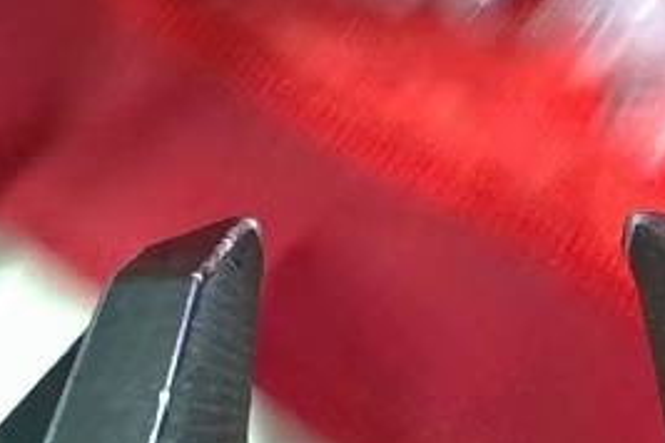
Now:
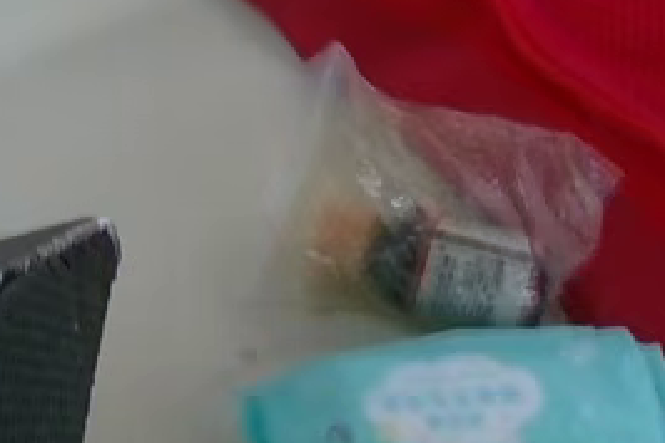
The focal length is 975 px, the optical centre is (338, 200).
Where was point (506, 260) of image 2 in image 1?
out of view
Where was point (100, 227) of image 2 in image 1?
on the gripper
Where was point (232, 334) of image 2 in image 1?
out of view
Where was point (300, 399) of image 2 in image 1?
out of view
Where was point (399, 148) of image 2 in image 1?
out of view
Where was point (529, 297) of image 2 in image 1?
out of view
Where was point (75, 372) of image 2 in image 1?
on the gripper
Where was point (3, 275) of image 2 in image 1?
on the gripper
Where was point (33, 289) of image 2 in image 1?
on the gripper
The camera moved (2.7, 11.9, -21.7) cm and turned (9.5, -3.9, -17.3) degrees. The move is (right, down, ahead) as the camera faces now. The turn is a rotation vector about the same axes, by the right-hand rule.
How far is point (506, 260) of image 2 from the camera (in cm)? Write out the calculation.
In image 1: out of view, so can't triangulate
Depth by eye ≈ 25.0 cm
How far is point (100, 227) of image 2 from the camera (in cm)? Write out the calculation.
In image 1: it moves with the camera, so can't triangulate
Depth by eye ≈ 9.8 cm
